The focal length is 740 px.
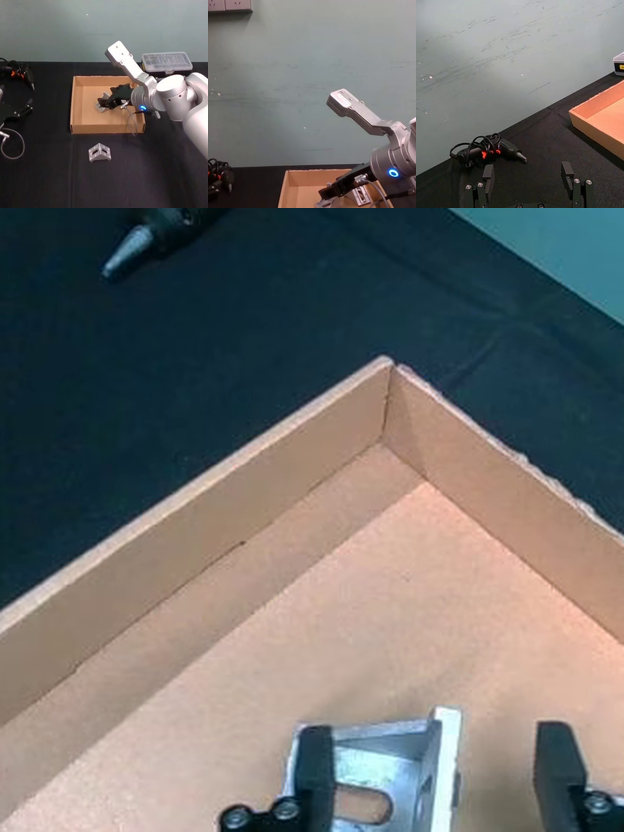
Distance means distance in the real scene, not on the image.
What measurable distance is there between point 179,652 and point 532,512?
11.8 cm

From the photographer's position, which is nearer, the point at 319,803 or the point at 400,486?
the point at 319,803

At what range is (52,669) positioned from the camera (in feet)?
0.700

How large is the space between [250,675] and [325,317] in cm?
15.8

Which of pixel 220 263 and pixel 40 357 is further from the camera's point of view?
pixel 220 263

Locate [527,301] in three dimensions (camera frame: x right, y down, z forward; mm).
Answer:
(96, -98, 318)

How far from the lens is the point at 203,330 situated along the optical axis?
0.301 metres

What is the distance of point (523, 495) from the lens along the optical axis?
0.229m

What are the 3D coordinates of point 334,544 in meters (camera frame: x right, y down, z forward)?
(0.008, 0.008, 0.248)

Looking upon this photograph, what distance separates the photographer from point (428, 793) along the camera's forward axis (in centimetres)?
17.4

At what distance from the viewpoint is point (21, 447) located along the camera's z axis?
0.873 feet

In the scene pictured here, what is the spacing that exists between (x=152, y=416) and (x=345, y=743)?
0.141m

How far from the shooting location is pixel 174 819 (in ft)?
0.660

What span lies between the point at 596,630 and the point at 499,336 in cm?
13.5

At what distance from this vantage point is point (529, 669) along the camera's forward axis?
0.227 metres

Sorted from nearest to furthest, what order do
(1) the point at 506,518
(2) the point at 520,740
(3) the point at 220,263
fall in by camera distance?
(2) the point at 520,740 < (1) the point at 506,518 < (3) the point at 220,263

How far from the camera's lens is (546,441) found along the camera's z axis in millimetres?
279

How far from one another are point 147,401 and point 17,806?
143 millimetres

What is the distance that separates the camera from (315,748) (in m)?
0.154

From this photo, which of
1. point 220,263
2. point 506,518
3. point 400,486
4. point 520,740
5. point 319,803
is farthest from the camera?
point 220,263

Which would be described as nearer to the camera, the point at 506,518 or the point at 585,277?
the point at 506,518

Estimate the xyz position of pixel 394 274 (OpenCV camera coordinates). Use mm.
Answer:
(37, -110, 324)

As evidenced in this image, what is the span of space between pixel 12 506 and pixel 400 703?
0.467 ft
